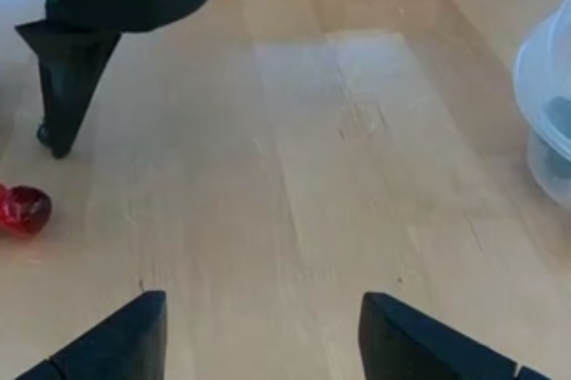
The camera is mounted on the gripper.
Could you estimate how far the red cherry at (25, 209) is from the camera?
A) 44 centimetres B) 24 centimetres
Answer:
B
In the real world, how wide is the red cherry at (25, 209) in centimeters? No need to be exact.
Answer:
2 centimetres
